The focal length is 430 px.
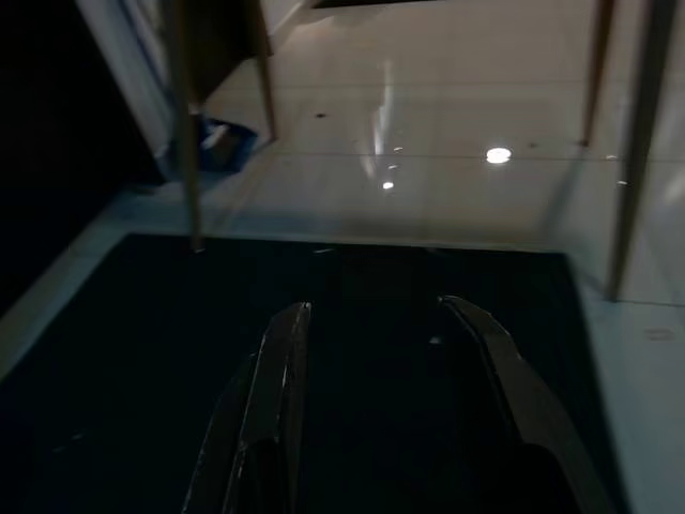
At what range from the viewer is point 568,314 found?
0.94m

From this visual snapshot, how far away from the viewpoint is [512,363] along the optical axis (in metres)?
0.08

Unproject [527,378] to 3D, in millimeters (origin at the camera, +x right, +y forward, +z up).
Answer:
(33, 77, -23)

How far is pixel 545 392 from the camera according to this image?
0.08 m

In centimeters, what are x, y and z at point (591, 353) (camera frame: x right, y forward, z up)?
(50.0, 87.2, -20.7)

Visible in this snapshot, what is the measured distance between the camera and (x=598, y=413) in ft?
2.60

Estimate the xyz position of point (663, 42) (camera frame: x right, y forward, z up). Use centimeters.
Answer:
(49.2, 67.1, 31.7)

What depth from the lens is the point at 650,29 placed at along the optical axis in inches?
26.51

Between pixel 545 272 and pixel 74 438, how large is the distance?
109.2cm

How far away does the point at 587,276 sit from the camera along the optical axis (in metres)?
1.01

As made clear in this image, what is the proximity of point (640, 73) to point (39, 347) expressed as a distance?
140.3 centimetres

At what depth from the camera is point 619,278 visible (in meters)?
0.92

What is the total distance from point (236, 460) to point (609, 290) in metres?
1.07

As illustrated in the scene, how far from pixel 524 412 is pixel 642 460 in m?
0.88

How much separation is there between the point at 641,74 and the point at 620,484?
66.7 cm

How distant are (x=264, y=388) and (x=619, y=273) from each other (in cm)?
102.8

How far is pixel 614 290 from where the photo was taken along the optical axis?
3.084ft

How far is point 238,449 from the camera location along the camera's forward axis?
66 millimetres
